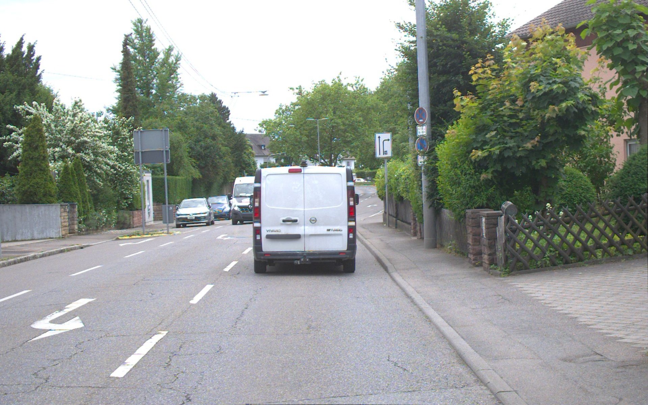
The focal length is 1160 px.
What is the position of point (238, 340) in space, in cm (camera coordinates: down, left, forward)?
(143, 84, 1173)

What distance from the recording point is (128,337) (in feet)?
39.7

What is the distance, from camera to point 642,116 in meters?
34.7

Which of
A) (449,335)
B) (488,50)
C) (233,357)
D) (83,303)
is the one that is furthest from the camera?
(488,50)

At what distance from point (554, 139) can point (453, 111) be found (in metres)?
5.50

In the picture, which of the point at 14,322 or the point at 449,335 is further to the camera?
the point at 14,322

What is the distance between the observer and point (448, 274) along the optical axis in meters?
19.7

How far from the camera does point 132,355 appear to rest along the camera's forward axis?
10.7 metres

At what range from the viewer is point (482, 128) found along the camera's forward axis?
875 inches

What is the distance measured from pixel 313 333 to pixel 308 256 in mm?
7397

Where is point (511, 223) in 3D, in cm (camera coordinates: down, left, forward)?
(40, -298, 1814)

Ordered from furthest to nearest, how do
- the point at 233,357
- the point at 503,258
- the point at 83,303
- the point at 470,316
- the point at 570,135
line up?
the point at 570,135
the point at 503,258
the point at 83,303
the point at 470,316
the point at 233,357

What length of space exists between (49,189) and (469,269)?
83.9 feet

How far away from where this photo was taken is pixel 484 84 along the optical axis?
26141mm

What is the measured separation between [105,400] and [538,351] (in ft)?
13.1

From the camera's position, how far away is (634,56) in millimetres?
28450

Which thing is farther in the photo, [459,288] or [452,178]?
[452,178]

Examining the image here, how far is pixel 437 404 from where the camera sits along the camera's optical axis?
27.2ft

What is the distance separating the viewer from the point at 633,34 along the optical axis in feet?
94.2

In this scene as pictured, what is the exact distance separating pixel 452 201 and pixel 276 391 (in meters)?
17.6

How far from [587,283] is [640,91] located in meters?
13.7

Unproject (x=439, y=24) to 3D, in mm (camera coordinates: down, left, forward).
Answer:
(-3996, -2715, 26785)

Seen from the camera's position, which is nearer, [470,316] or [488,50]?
[470,316]
